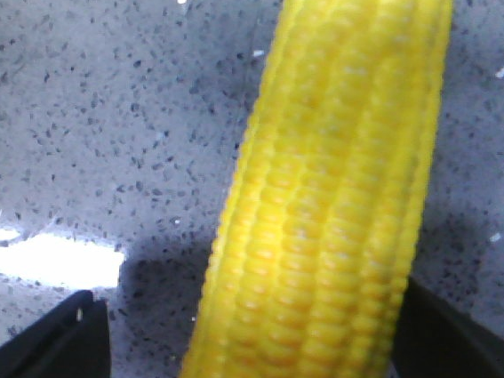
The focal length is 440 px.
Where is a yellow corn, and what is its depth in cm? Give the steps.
Location: (312, 257)
Endpoints: (231, 190), (417, 232)
Size in the image = √((417 - 231)² + (232 - 190)²) = 191 px
Actual size ≈ 4.5 cm
Depth = focal length · actual size / size in the image = 440 · 4.5 / 191 = 10.4 cm
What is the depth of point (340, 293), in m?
0.10
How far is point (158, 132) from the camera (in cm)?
14.1
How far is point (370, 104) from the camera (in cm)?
9.7
